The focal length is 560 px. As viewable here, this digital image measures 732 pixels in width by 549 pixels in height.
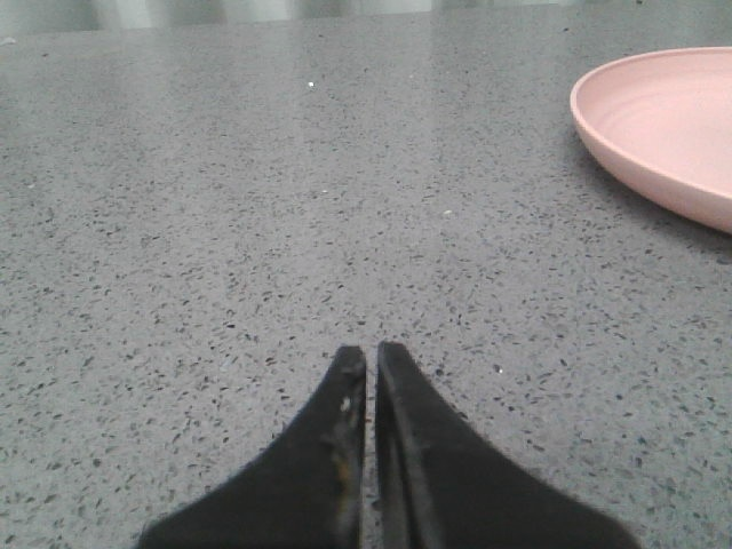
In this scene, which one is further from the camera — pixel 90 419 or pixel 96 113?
pixel 96 113

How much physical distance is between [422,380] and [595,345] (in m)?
0.108

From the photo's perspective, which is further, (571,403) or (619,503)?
(571,403)

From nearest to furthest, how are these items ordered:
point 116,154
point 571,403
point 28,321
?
point 571,403, point 28,321, point 116,154

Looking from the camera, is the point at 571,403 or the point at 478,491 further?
the point at 571,403

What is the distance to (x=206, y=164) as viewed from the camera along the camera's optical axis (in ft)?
1.016

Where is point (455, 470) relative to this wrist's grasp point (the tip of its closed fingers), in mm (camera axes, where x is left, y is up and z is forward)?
(-11, 7, -49)

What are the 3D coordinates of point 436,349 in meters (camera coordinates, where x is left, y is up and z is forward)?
(-0.023, -0.032, 0.184)

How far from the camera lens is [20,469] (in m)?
0.155

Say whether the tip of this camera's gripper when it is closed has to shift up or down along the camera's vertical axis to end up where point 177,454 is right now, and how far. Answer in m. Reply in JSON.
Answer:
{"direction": "down", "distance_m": 0.023}

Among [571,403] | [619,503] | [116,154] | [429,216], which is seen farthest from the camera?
[116,154]

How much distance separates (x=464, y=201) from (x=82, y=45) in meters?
0.459

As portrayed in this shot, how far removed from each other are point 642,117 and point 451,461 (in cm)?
30.0

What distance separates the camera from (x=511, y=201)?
10.17 inches

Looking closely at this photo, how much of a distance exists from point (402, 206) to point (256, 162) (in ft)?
0.307

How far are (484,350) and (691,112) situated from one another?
0.739 ft

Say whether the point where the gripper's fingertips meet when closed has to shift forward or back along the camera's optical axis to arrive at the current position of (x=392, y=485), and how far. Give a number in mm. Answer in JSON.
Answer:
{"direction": "back", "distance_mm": 34}

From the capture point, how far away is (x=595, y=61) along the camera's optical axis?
0.421 meters

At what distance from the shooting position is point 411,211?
0.257 metres

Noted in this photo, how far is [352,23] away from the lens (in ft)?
1.854

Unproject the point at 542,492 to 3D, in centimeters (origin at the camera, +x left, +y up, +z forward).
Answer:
(-1.9, -2.6, 6.2)

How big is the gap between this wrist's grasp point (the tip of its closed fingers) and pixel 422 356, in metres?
0.068

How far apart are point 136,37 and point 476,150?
1.363ft

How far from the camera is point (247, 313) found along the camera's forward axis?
203 millimetres

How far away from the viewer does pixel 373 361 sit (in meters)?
0.102

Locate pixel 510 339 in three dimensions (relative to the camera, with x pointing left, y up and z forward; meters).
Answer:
(-0.047, -0.029, 0.186)

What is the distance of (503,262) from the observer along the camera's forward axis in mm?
221
